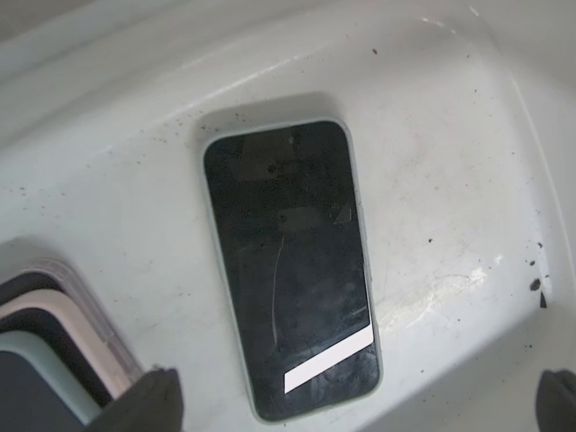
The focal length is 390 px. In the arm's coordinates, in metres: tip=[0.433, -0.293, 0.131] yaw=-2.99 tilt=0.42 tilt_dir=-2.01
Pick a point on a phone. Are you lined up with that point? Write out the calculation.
Phone: pixel (285, 206)
Where the gripper would land: (296, 235)
Gap right in the image ≈ -0.006 m
Gap up in the image ≈ 0.015 m
Image right, in the arm's axes = (cos(yaw), sin(yaw)) = (cos(-2.99), sin(-2.99)) = (-0.989, -0.151)
Image up, in the arm's axes = (-sin(yaw), cos(yaw)) = (0.151, -0.989)
Move = gap right * image right + gap up * image up = -0.006 * (-0.989, -0.151) + 0.015 * (0.151, -0.989) = (0.008, -0.014) m
New position = tip + move = (0.433, -0.293) + (0.008, -0.014) = (0.441, -0.307) m
Distance to move = sqrt(0.008^2 + (-0.014)^2) = 0.016 m
Lined up (within 0.02 m)? 0.016 < 0.02, so yes
